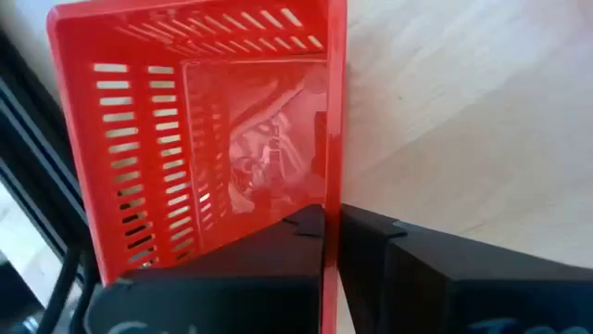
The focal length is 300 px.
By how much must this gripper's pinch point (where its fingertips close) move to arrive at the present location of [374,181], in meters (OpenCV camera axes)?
(0.031, -0.013, 0.055)

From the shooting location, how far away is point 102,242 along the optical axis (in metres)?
0.142

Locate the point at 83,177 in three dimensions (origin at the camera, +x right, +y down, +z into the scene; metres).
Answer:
(-0.097, 0.004, 0.135)

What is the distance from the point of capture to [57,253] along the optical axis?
285 millimetres

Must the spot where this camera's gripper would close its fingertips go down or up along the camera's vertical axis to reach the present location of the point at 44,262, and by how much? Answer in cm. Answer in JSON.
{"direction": "down", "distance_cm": 8.0}

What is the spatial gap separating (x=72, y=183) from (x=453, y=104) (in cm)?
28.7

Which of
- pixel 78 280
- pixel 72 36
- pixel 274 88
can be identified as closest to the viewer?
pixel 72 36

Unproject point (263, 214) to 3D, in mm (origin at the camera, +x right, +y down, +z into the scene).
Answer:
(-22, 28, 187)

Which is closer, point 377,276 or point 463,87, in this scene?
point 377,276

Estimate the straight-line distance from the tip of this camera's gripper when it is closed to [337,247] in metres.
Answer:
0.020

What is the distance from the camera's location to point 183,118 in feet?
0.590

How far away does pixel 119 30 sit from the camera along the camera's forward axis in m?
0.132

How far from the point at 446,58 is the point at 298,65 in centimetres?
7.3

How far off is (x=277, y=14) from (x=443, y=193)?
0.378 feet

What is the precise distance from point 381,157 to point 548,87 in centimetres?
7.5

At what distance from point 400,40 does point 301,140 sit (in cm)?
7.1

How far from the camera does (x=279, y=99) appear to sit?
0.559 feet

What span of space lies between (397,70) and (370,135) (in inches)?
1.36

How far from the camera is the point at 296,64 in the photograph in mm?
164

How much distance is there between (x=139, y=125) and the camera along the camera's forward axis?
156 millimetres

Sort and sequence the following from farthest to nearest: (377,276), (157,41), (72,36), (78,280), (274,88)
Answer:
(78,280) > (274,88) > (157,41) > (72,36) > (377,276)

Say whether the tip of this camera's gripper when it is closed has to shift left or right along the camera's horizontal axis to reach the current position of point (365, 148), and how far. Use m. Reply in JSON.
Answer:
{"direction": "right", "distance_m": 0.026}

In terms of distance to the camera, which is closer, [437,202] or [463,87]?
[463,87]

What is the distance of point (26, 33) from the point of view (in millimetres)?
228

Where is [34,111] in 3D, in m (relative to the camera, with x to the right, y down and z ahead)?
(-0.220, -0.048, 0.247)

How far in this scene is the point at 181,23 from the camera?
127mm

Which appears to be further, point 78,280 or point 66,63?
point 78,280
